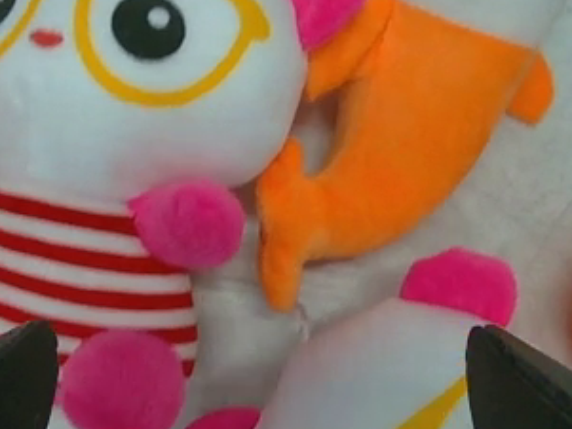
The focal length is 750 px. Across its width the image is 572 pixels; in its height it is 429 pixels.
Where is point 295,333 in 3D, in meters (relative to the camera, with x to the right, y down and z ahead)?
(0.004, 0.049, 0.307)

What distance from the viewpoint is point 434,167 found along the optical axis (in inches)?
10.79

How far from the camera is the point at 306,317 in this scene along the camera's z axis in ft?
1.01

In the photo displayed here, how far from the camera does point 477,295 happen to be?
26.1 cm

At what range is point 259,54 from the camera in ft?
0.75

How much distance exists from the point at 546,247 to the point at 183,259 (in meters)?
0.17

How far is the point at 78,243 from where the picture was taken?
23.3cm

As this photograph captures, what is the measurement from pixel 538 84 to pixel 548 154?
3.1cm

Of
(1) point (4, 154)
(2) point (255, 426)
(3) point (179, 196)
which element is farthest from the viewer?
(2) point (255, 426)

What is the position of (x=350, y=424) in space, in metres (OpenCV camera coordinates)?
(0.020, 0.065, 0.227)

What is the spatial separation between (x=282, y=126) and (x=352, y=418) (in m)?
0.10

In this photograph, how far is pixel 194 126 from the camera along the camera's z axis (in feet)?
0.74

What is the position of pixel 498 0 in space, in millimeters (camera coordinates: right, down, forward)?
(73, -73, 259)

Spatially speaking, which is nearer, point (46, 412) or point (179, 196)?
point (46, 412)

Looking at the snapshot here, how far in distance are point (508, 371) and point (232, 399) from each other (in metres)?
0.20

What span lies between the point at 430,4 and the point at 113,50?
0.360 feet

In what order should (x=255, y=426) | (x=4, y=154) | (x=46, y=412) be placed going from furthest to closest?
(x=255, y=426) → (x=4, y=154) → (x=46, y=412)

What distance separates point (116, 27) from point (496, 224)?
18.2cm

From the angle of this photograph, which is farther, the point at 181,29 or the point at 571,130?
the point at 571,130

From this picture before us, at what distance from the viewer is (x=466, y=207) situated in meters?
0.32

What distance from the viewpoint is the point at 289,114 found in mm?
248

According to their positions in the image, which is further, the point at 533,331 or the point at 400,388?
the point at 533,331

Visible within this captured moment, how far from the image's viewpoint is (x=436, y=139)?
0.27m
